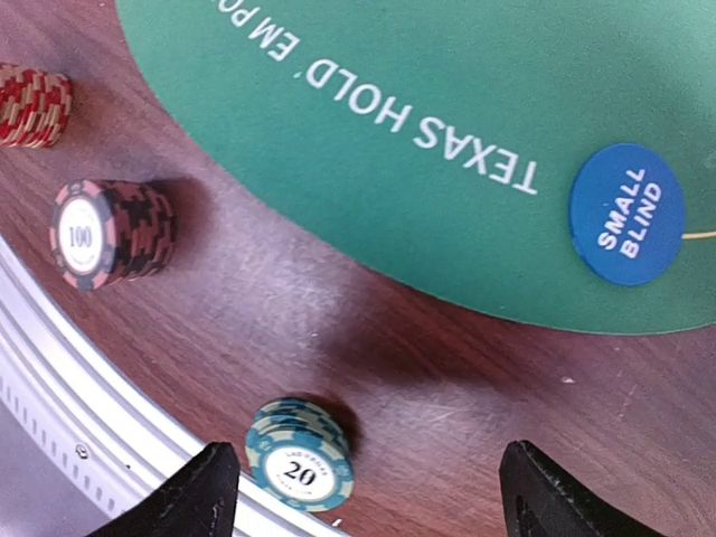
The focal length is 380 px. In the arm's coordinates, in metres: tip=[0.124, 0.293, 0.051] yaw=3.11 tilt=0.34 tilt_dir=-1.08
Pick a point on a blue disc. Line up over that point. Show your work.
Blue disc: pixel (628, 209)
Going straight down, the gripper lands at: (389, 399)
Gap right in the image: about 0.083 m
Gap up in the image: about 0.070 m
Image right, in the arm's axes = (cos(yaw), sin(yaw)) = (cos(3.11), sin(3.11)) = (-1.000, 0.032)
Image up, in the arm's axes = (-sin(yaw), cos(yaw)) = (-0.032, -1.000)
Move = gap right * image right + gap up * image up = 0.083 * (-1.000, 0.032) + 0.070 * (-0.032, -1.000) = (-0.085, -0.067) m
Target = tip + move = (0.124, 0.293) + (-0.085, -0.067) = (0.039, 0.226) m
Length of the move = sqrt((-0.085)^2 + (-0.067)^2) = 0.108 m
Already lined up (within 0.02 m)? 0.108 >= 0.02, so no
